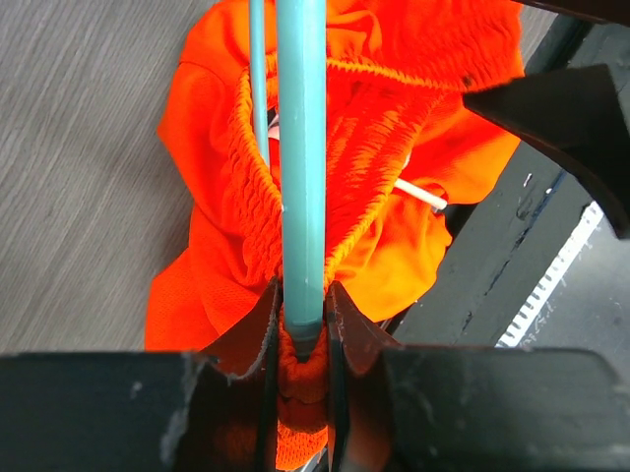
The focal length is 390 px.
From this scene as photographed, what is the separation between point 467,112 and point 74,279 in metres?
0.299

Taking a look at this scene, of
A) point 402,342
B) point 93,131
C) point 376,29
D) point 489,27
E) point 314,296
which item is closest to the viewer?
point 314,296

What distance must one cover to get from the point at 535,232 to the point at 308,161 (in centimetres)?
33.7

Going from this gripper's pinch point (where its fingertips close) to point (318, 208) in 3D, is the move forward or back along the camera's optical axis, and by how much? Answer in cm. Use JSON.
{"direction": "back", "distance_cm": 5.8}

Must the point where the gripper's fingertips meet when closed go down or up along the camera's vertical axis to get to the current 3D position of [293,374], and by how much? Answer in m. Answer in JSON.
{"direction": "down", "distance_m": 0.018}

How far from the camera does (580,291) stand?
38.2 cm

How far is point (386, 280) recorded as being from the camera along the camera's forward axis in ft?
0.943

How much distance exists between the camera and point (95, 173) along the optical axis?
253 mm

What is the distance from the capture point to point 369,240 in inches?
10.48

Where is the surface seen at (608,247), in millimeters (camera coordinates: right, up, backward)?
(292, -9, -380)

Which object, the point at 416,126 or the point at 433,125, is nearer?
the point at 416,126

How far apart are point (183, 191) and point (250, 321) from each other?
0.193 meters

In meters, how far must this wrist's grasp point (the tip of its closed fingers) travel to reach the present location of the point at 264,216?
0.032

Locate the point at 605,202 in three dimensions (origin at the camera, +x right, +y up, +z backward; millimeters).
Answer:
(150, 19, -197)

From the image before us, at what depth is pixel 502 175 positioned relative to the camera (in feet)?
1.099

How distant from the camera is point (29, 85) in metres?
0.234

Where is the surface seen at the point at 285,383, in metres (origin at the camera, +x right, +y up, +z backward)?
(-0.008, -0.039, -0.104)

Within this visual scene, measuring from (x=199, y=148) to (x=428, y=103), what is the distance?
0.441 feet

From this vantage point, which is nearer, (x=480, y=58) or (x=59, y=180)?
(x=480, y=58)

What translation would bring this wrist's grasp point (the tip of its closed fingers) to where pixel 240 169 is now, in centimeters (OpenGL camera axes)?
(-2.9, 4.8, -1.7)

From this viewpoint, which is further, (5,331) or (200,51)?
(5,331)

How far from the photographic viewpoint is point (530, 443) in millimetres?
30

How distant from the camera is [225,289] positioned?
0.216 metres

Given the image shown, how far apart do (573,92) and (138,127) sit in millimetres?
264

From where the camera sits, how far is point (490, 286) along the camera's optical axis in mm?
353

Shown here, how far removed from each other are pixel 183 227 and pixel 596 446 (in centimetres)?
27.2

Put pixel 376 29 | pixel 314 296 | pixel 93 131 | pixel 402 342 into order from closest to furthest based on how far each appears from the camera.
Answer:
1. pixel 314 296
2. pixel 376 29
3. pixel 93 131
4. pixel 402 342
